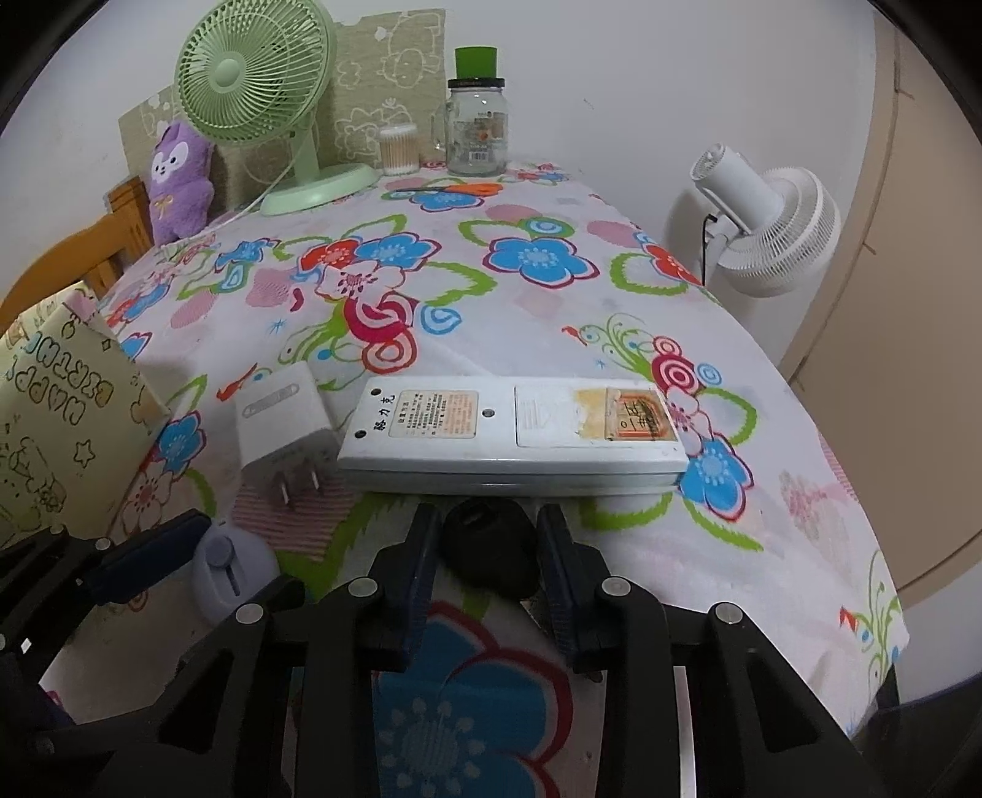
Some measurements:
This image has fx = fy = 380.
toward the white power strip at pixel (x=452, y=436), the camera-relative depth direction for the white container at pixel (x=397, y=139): closer
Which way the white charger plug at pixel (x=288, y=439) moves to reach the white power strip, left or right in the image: right.
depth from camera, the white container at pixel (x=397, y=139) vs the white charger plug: farther
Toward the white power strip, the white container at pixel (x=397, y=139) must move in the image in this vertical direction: down.
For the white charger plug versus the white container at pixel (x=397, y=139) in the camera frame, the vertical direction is down.
